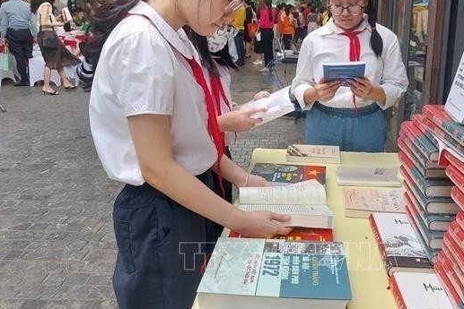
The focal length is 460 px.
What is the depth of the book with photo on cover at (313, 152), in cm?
204.7
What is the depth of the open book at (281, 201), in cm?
146.1
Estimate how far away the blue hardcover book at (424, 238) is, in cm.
120.5
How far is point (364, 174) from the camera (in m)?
1.780
